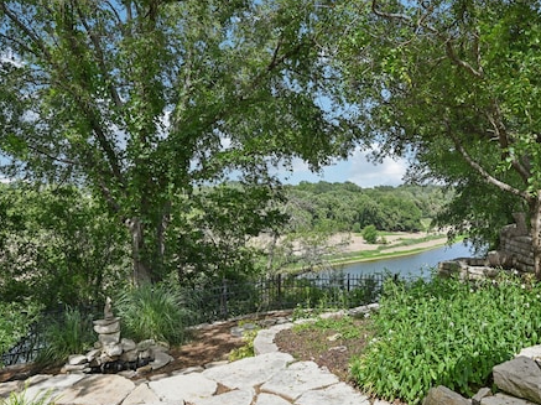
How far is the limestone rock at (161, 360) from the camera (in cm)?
459.0
